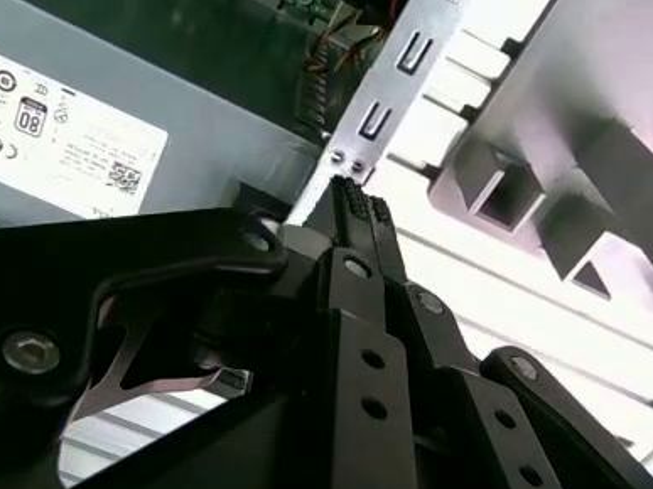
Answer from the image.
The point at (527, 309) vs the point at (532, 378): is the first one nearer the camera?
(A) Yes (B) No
(B)
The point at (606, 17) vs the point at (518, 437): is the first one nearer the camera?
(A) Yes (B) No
(B)
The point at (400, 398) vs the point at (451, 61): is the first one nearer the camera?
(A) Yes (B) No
(A)
